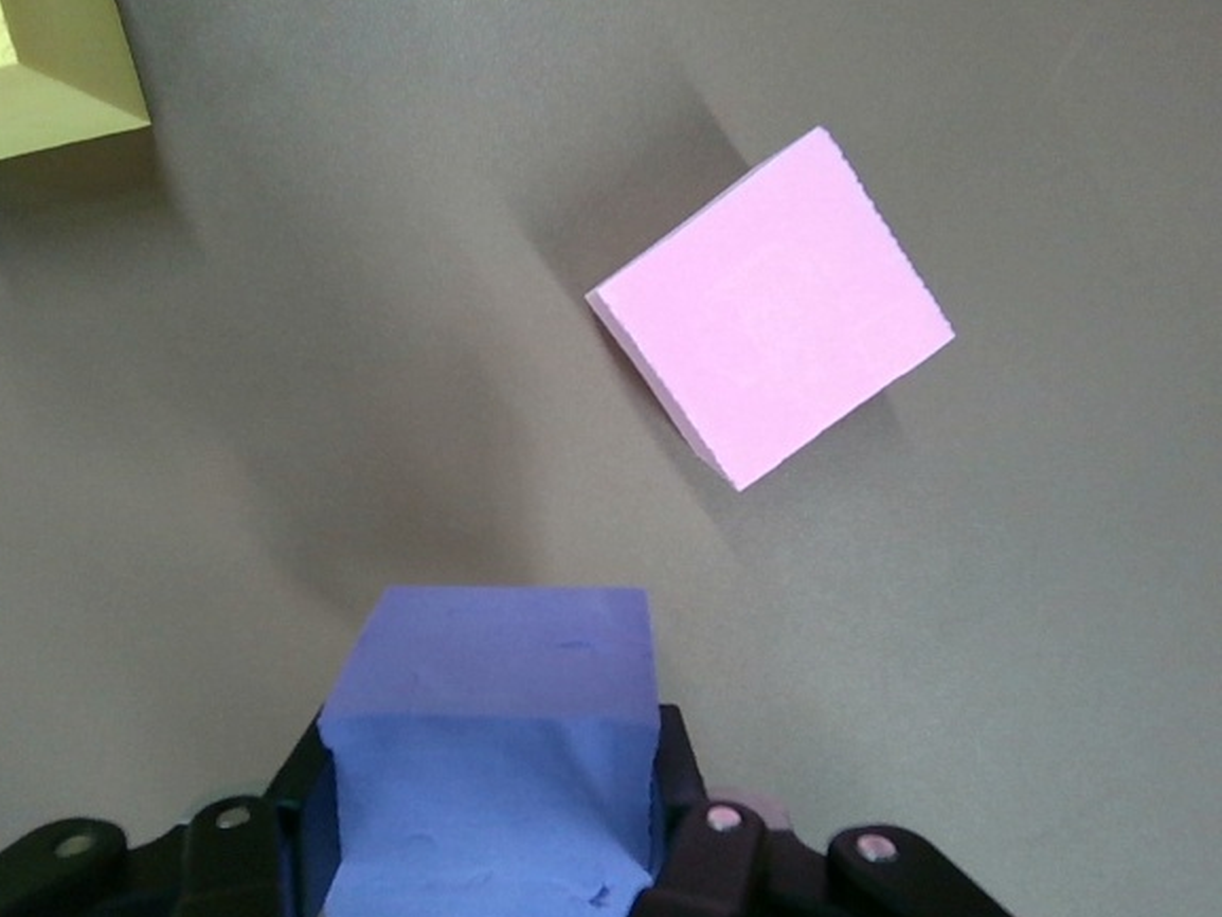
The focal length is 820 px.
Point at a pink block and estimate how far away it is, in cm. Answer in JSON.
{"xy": [778, 308], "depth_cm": 19.1}
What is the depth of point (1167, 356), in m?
0.25
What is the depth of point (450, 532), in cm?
26.1
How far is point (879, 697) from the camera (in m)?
0.27
